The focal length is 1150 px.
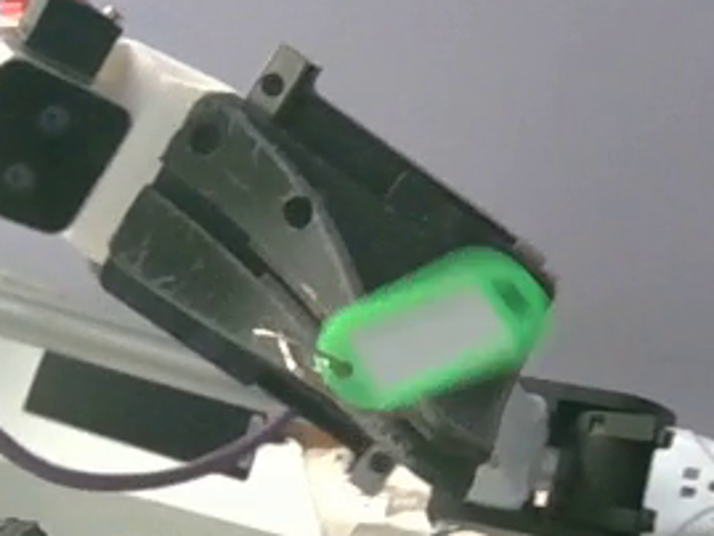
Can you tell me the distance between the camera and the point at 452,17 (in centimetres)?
73.7

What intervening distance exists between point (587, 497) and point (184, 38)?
395 mm

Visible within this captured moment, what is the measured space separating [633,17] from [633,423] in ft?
0.853

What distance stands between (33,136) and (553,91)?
0.502 meters

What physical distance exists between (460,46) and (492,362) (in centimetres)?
53.3

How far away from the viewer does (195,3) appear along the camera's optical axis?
761mm

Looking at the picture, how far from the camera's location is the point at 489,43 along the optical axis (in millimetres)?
742

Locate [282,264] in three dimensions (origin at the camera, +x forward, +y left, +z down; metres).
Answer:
(0.268, 0.017, 0.000)

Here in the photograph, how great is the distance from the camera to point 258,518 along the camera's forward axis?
3445 millimetres

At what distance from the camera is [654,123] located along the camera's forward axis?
0.749m

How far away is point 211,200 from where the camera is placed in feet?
0.933

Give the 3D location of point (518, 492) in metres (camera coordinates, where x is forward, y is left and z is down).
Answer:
(0.630, -0.091, 0.125)

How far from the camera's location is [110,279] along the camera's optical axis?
0.310 m

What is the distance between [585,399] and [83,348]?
398mm

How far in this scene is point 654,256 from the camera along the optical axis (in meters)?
0.795

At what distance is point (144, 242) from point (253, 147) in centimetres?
3.8

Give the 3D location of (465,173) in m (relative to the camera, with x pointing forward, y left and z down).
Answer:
(0.792, -0.075, -0.063)

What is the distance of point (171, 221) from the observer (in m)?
0.288
